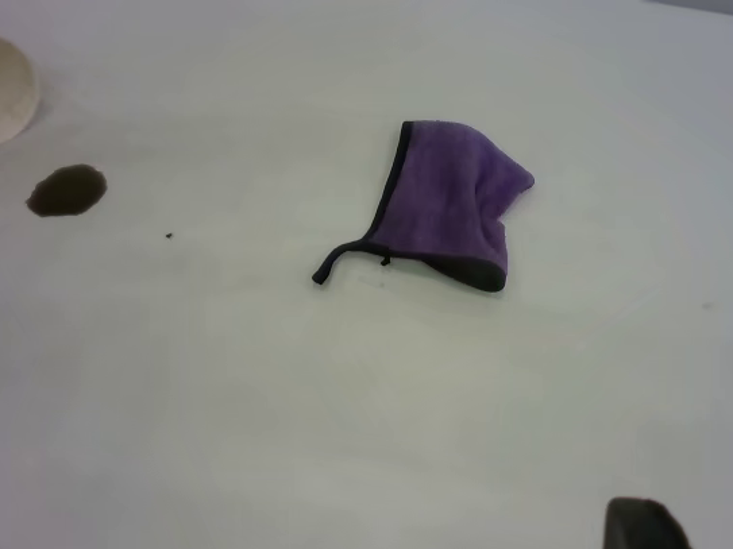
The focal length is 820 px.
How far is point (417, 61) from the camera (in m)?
0.66
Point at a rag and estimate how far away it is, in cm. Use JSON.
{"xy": [452, 203], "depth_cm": 57.0}
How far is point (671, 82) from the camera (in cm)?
66.2
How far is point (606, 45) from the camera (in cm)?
68.0
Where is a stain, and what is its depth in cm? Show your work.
Location: (66, 189)
Edge pixels: (38, 215), (98, 170)
Apparent size = √((98 - 38)² + (215 - 170)²) = 75 px
True size ≈ 5.2 cm
Distance from the camera = focal length · true size / apparent size = 820 · 5.2 / 75 = 56.9 cm
